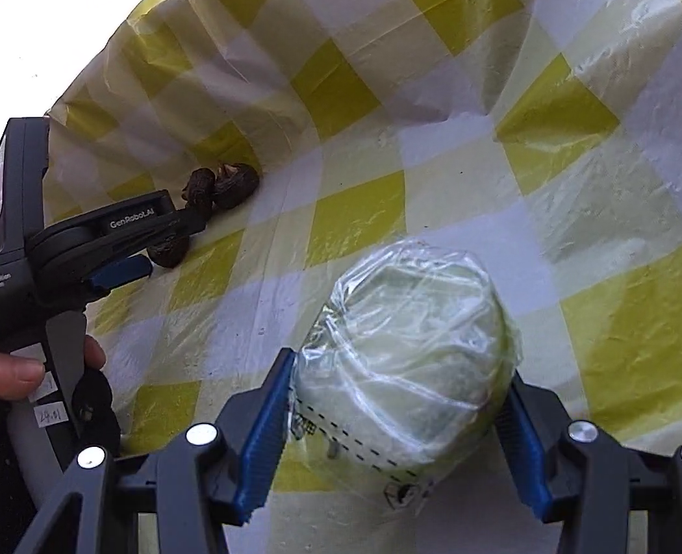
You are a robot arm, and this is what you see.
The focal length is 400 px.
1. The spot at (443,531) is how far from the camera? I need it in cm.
9.9
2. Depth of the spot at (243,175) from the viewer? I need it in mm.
284
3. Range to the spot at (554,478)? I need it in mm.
62
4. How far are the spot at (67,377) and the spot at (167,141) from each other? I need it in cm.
21.8
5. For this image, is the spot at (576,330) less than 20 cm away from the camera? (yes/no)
Yes.
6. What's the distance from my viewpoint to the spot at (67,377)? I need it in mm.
157
